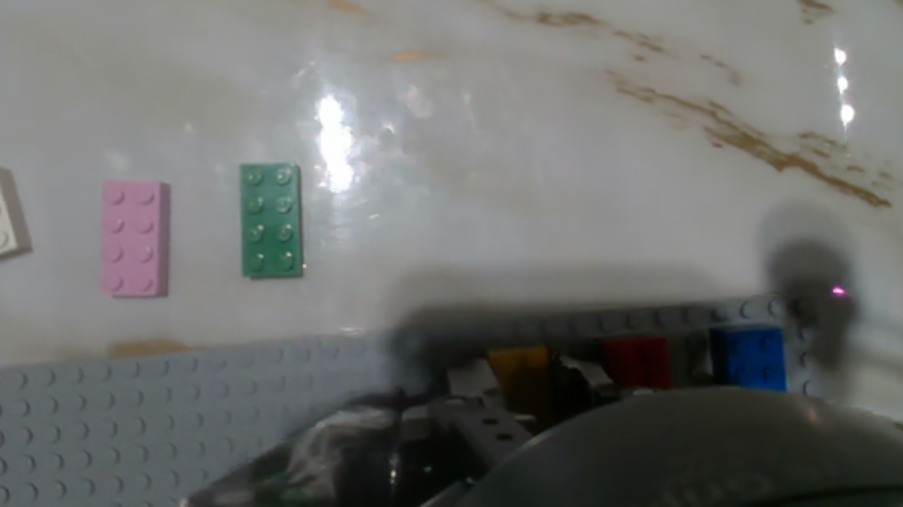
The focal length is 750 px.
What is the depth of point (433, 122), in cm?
22.3
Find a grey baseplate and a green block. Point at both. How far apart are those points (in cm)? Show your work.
Grey baseplate: at (117, 431), depth ≈ 21.5 cm
Green block: at (271, 241), depth ≈ 21.3 cm
Offset in the image plane ≈ 7.0 cm
Depth offset = 21.5 − 21.3 = 0.2 cm
Distance = √(offset in the image plane² + depth offset²) = √(7.0² + 0.2²) = 7.0 cm
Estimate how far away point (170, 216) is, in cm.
22.0
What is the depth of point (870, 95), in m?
0.226
